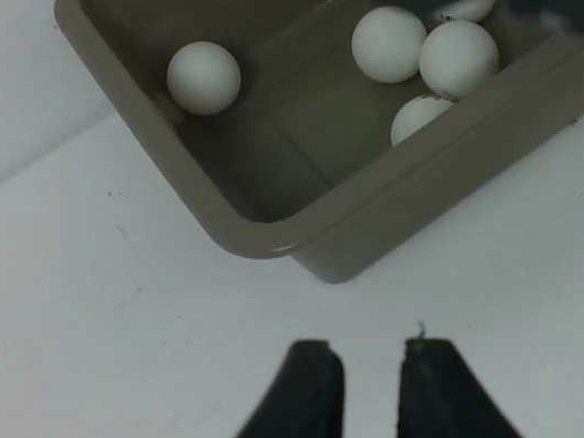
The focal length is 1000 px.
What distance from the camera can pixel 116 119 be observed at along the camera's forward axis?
0.579 meters

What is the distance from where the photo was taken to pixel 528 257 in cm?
44.8

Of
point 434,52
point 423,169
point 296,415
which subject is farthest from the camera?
point 434,52

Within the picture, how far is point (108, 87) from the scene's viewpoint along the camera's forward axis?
0.459 meters

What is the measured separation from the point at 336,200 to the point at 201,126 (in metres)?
0.189

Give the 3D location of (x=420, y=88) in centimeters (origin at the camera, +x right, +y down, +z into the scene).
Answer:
(6.8, -6.9, 52.4)

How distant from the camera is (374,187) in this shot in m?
0.380

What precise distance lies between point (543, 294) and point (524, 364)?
34 millimetres

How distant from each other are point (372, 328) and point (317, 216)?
9.1 centimetres

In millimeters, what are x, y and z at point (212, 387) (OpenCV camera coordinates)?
(-36, 76, 459)

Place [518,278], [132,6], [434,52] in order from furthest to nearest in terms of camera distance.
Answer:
[132,6]
[434,52]
[518,278]

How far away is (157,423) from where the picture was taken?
458 mm

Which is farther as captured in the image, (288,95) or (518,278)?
(288,95)

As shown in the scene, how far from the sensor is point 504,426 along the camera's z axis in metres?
0.095

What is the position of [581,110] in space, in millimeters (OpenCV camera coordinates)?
(139, -52, 471)

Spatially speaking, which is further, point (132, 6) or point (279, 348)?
point (132, 6)

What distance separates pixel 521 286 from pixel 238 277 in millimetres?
137

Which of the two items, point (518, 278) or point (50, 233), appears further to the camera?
point (50, 233)

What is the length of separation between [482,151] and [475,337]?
3.20 inches

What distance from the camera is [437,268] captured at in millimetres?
458

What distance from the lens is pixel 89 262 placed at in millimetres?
524

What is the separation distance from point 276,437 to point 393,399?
34.5 cm

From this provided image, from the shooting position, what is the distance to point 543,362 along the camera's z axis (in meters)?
0.418
